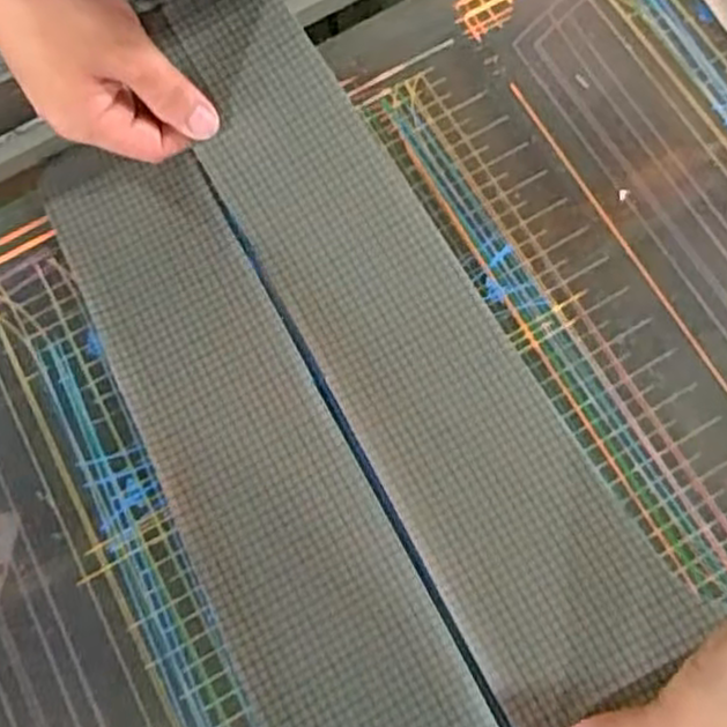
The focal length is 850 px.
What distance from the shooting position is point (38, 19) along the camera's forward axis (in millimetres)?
389

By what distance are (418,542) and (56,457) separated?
0.626ft

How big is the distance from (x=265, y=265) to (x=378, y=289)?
0.063m

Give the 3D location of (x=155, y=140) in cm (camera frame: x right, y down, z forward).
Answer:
(-11.1, -12.0, 44.9)

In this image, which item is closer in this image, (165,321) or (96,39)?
(96,39)

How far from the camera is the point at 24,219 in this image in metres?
0.480

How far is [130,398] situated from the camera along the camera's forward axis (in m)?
0.447

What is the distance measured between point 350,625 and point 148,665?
97 millimetres

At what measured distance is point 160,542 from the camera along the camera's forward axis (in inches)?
17.04

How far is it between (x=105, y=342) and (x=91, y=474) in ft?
0.224

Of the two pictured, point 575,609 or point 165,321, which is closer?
point 575,609

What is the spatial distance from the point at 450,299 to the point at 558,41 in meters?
0.176

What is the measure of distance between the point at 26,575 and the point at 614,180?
1.207ft

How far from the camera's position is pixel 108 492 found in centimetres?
44.1

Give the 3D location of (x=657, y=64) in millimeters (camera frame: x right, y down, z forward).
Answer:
(171, -174, 472)

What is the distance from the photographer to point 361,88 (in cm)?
48.4

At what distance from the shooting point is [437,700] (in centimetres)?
40.4

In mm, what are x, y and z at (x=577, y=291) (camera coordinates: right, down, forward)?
(114, -38, 444)

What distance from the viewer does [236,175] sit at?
1.503 ft

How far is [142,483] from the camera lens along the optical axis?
44.0 cm
